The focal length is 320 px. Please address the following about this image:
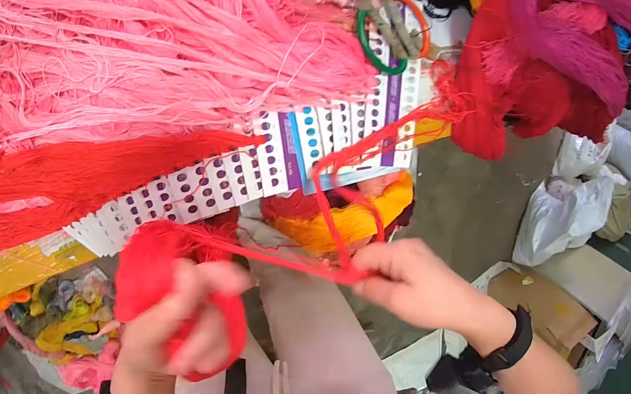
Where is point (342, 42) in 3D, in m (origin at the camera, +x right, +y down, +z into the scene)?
(0.036, -0.174, 0.331)

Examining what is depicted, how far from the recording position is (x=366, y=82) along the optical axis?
1.209 ft

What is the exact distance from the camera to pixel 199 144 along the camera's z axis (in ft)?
1.058

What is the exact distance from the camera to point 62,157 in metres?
0.243

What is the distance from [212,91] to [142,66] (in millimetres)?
75

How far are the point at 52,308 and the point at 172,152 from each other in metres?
0.926

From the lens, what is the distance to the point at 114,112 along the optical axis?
10.12 inches

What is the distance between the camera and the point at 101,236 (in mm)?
324

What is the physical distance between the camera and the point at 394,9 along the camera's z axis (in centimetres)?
35.2

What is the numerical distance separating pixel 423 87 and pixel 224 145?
284 millimetres

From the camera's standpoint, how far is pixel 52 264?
31.4 cm

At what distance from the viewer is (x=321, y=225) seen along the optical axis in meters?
0.763

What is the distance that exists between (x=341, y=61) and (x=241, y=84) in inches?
4.52

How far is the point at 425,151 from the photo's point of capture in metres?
1.161

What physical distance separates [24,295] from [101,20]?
76.4cm

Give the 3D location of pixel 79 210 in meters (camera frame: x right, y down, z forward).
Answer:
(-0.270, 0.010, 0.296)

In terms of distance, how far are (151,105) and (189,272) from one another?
19.0 cm

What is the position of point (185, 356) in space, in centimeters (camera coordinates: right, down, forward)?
(-7.5, 9.4, 16.1)
